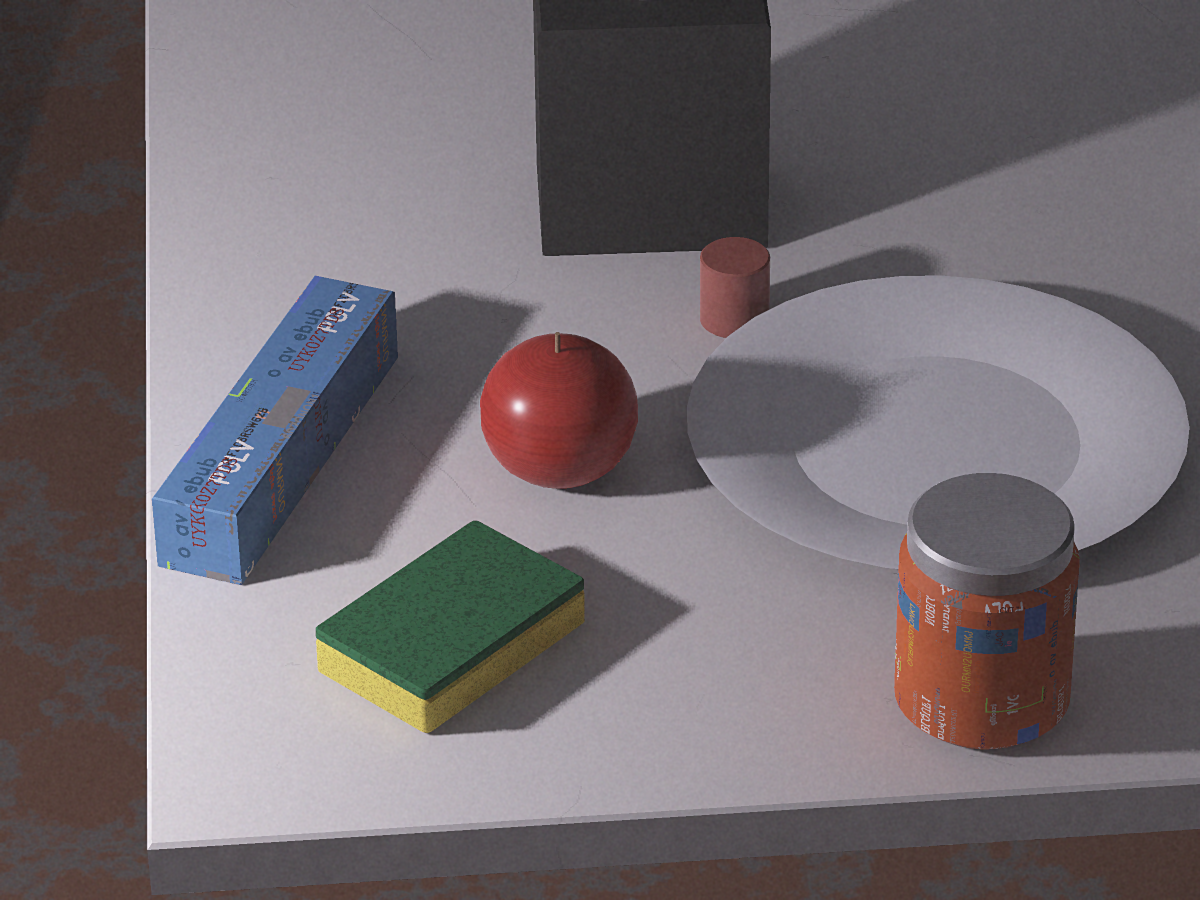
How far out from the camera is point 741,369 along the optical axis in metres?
2.17

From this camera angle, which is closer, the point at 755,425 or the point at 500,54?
the point at 755,425

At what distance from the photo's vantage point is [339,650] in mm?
1993

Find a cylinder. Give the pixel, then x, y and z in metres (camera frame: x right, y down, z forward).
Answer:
(733,284), at (0.065, -0.081, 2.199)

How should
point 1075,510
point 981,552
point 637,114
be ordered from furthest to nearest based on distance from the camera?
point 637,114, point 1075,510, point 981,552

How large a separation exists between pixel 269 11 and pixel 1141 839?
0.94 metres

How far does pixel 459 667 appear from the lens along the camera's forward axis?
6.486ft

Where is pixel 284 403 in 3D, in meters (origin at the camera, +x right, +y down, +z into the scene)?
(-0.148, -0.022, 2.111)

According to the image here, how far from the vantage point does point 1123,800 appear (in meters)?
1.95

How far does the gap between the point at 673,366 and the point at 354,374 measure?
0.528ft

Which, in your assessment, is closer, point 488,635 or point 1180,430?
point 488,635

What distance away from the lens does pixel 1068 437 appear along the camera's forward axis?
214.5 cm

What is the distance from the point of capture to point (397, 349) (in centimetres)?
220.5

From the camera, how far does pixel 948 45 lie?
243.9 cm

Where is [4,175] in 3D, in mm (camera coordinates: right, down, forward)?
(-493, -227, 3724)

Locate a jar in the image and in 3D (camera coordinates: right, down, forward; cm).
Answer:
[986, 611], at (16.5, 6.9, 191.5)

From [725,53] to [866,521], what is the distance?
0.27m

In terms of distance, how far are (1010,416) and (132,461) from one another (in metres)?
1.36

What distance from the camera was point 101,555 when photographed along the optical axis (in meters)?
3.31
